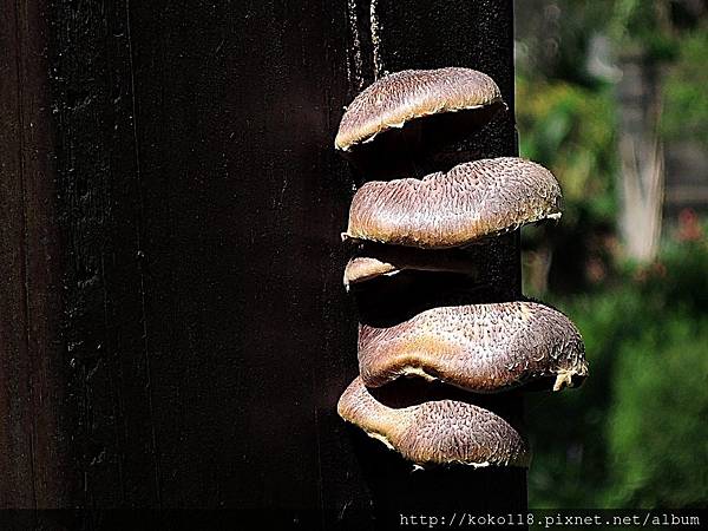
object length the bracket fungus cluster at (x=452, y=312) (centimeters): 11.0
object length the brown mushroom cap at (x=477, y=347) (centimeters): 6.3
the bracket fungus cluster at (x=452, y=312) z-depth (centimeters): 48.2
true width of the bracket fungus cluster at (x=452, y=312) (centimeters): 6.0
